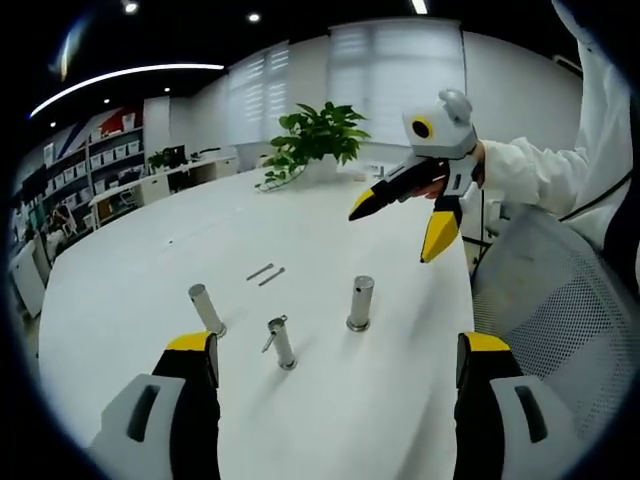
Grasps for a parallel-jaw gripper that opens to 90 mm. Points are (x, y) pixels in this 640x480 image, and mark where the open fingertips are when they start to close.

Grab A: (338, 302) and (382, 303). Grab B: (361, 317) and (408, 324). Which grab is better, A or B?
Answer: A

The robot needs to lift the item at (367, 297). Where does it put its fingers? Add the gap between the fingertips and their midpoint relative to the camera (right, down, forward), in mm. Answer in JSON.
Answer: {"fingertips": [[336, 304], [384, 302]], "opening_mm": 51, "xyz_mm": [30, 62, 214]}

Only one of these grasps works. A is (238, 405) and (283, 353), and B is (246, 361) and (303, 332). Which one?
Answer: B

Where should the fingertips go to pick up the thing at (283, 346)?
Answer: [[263, 325], [298, 376]]

